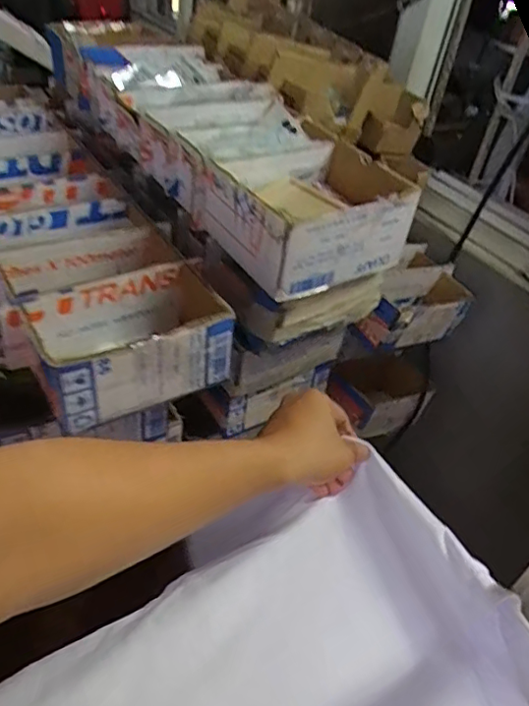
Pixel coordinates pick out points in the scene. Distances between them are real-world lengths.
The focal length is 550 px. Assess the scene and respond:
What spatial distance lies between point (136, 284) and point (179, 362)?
0.090 metres

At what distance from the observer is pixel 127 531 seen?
12.66 inches

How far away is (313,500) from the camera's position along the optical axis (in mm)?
530

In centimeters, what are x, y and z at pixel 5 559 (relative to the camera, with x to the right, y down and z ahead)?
(-12.5, 10.0, 26.6)

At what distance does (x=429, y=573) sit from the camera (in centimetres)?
44.1

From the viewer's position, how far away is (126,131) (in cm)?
64.4

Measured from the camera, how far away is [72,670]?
41.5 centimetres

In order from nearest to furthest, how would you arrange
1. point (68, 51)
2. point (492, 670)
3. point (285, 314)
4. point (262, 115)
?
1. point (492, 670)
2. point (285, 314)
3. point (262, 115)
4. point (68, 51)

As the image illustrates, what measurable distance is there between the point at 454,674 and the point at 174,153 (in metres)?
0.508

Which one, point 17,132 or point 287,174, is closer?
point 287,174

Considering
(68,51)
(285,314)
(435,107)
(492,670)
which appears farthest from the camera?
(435,107)

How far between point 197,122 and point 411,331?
0.348 metres

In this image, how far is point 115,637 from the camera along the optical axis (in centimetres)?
43.9

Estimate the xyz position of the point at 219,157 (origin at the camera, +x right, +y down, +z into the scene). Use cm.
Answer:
(-4.5, -19.5, 55.3)

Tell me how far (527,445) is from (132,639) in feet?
2.269

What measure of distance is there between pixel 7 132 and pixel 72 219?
295 millimetres

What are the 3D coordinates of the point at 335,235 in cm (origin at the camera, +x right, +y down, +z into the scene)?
(6.1, -10.0, 47.1)

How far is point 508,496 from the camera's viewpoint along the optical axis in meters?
0.904

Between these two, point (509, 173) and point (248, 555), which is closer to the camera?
point (248, 555)

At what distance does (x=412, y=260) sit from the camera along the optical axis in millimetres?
805

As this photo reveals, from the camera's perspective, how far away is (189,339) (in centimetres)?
44.2

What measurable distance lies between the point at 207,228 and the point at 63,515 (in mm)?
333
